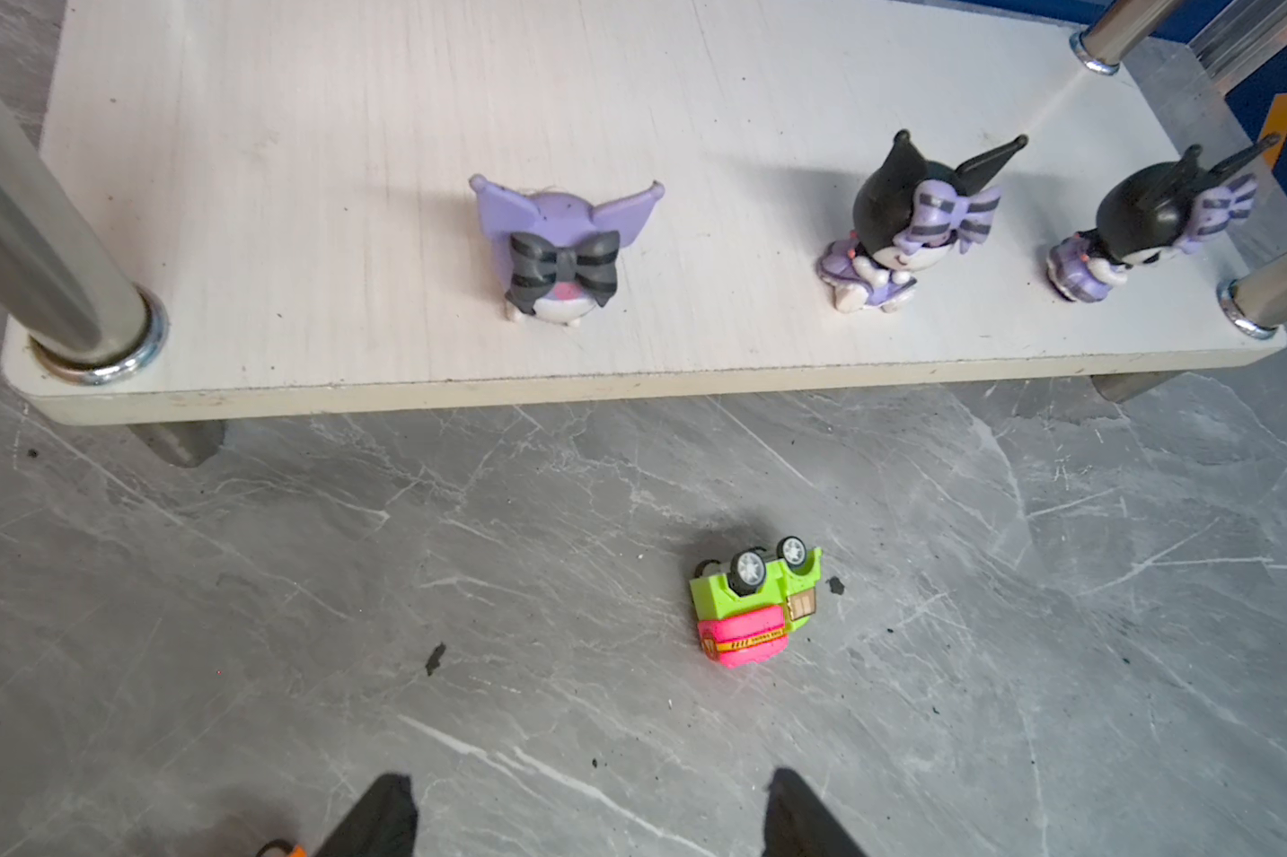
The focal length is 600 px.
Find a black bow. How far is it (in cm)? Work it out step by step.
Location: (548, 264)
Edges: (513, 273), (615, 272)
Size in pixels = √((615 − 513)² + (273 − 272)²) = 102 px
Real size ≈ 2.7 cm
Depth = focal length × real size ÷ size in pixels = 600 × 2.7 ÷ 102 = 15.9 cm
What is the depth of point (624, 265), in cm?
21.1
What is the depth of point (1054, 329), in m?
0.25
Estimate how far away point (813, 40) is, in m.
0.28
